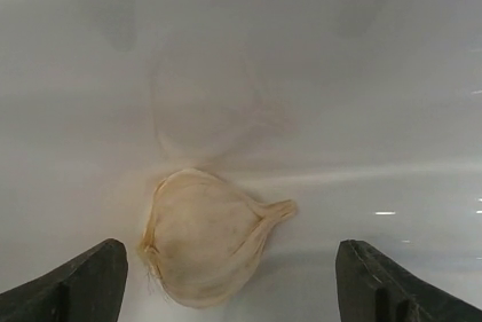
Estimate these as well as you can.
Input: Would you mind estimating how wide the garlic bulb at pixel x=211, y=225 is in cm? Reply in plain English.
Output: Approximately 4.5cm.
Input: Range to the garlic bulb at pixel x=211, y=225 in cm? Reply in plain English.
Output: Its depth is about 18.6cm.
